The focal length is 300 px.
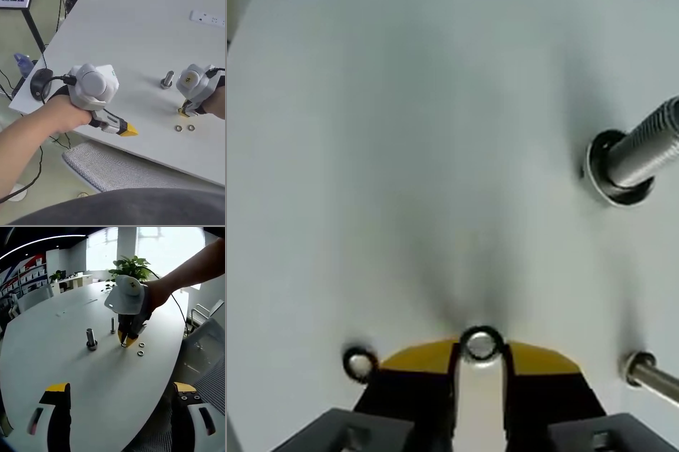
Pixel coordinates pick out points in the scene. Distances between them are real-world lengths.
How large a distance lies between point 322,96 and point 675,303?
221 millimetres

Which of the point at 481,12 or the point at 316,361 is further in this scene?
the point at 481,12

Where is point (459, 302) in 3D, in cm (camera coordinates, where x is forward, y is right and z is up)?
(13.0, 0.3, -3.3)

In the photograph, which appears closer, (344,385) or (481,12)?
(344,385)

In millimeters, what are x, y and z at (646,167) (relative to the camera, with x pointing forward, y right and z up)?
(94, 71, 21)

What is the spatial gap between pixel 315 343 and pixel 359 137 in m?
0.105

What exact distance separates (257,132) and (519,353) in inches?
6.99

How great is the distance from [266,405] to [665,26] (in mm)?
362

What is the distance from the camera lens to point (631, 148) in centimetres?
9.6

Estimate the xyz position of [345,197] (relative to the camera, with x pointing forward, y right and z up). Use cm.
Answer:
(13.9, -5.2, 1.3)

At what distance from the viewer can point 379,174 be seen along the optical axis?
0.140 meters

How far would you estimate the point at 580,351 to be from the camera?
0.407 ft

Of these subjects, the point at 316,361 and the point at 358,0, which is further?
the point at 358,0

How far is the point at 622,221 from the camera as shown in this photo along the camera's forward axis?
0.131m

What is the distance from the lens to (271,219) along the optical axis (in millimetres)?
140

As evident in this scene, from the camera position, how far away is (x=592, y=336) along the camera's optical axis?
0.125 meters

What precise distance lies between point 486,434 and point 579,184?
0.129 metres

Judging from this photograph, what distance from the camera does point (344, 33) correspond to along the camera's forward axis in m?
0.154

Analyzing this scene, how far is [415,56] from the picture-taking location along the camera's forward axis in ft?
0.485

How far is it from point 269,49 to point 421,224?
168 mm

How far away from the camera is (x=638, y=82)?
0.459 feet
